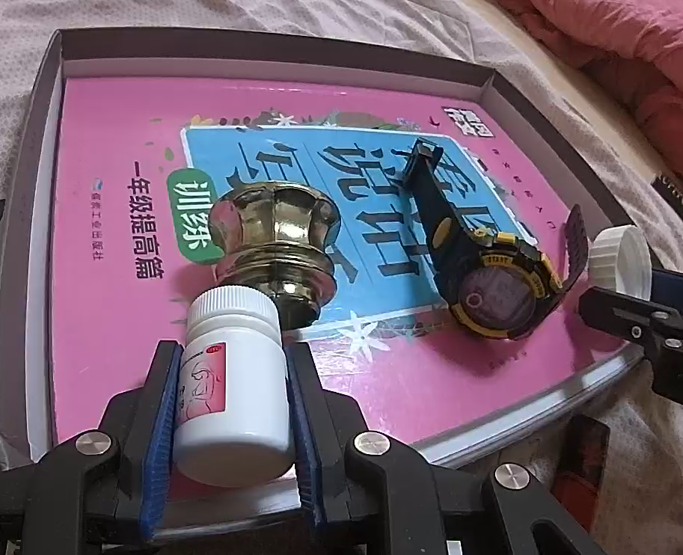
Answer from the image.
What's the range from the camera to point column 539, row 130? 29.3 cm
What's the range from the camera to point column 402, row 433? 14.6 cm
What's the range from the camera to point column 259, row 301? 11.4 cm
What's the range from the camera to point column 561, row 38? 65.8 cm
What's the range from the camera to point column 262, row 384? 9.7 cm
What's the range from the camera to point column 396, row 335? 16.8 cm
